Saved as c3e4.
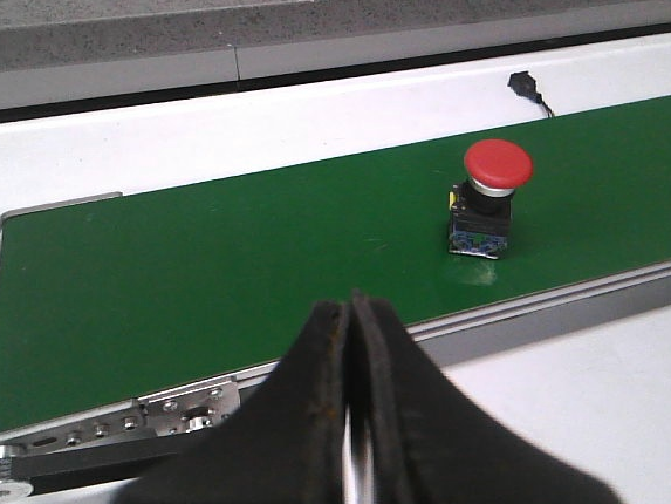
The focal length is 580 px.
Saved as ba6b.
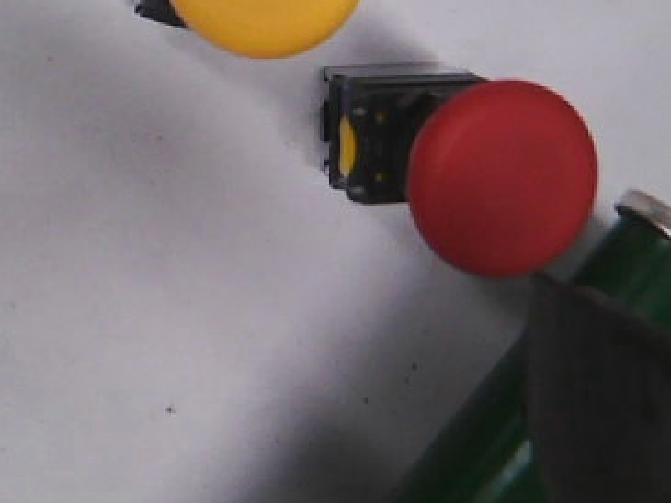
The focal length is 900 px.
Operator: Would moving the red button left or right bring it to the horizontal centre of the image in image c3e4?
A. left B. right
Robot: A
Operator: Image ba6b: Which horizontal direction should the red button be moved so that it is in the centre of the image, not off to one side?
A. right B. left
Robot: B
